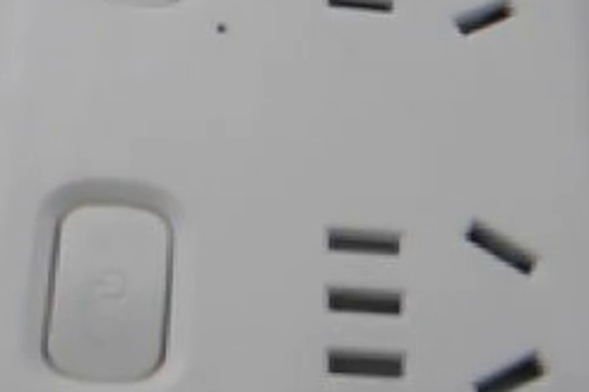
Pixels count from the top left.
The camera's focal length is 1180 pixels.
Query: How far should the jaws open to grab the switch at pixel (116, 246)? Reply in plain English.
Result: Something like 1.0 cm.
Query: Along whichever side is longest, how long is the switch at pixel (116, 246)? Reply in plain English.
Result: Somewhere around 1.6 cm.
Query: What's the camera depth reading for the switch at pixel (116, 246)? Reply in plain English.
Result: Roughly 10.8 cm.
